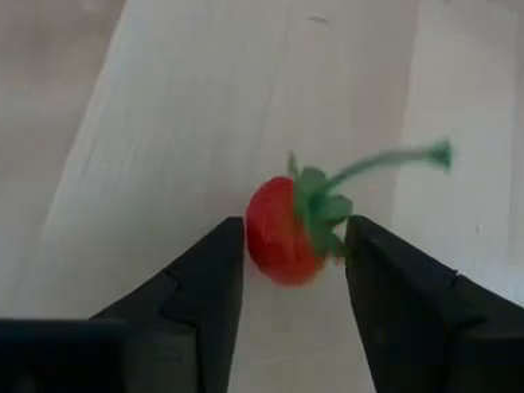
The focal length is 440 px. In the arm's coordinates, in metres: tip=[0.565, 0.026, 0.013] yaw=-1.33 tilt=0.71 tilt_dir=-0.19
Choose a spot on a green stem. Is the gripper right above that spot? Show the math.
Green stem: at (384, 162)
Where the gripper would land: (293, 235)
Error right in the image ≈ 0.036 m
Error up in the image ≈ 0.025 m
Image right, in the arm's axes = (cos(yaw), sin(yaw)) = (cos(-1.33), sin(-1.33)) = (0.238, -0.971)
Image up, in the arm's axes = (-sin(yaw), cos(yaw)) = (0.971, 0.238)
Move = error right * image right + error up * image up = 0.036 * (0.238, -0.971) + 0.025 * (0.971, 0.238) = (0.033, -0.029) m
New position = tip + move = (0.565, 0.026) + (0.033, -0.029) = (0.598, -0.003) m
Distance to move = sqrt(0.033^2 + (-0.029)^2) = 0.044 m
Lined up (within 0.02 m)? 0.044 >= 0.02, so no
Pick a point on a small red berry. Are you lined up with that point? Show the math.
Small red berry: at (277, 236)
Where the gripper would land: (293, 235)
Error right in the image ≈ -0.005 m
Error up in the image ≈ -0.001 m
Image right, in the arm's axes = (cos(yaw), sin(yaw)) = (cos(-1.33), sin(-1.33)) = (0.238, -0.971)
Image up, in the arm's axes = (-sin(yaw), cos(yaw)) = (0.971, 0.238)
Move = error right * image right + error up * image up = -0.005 * (0.238, -0.971) + (-0.001) * (0.971, 0.238) = (-0.002, 0.005) m
New position = tip + move = (0.565, 0.026) + (-0.002, 0.005) = (0.563, 0.031) m
Distance to move = sqrt((-0.002)^2 + 0.005^2) = 0.005 m
Lined up (within 0.02 m)? 0.005 < 0.02, so yes
